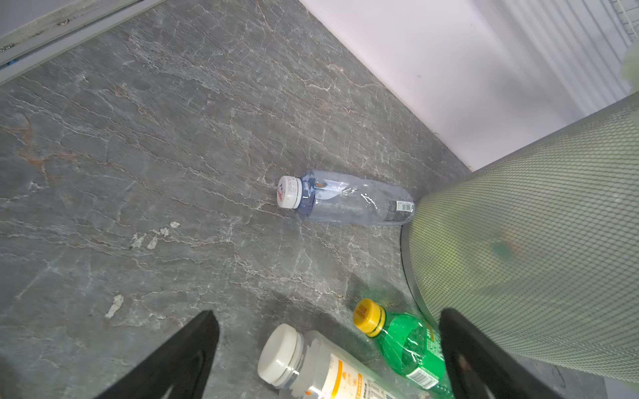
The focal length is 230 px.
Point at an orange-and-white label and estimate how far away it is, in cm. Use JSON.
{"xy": [347, 384], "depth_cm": 18.4}
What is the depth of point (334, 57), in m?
0.403
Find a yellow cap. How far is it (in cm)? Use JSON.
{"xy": [369, 315], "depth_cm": 22.8}
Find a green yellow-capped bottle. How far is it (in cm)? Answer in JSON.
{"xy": [407, 338], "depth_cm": 23.2}
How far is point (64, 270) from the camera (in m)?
0.166
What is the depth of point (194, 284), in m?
0.202
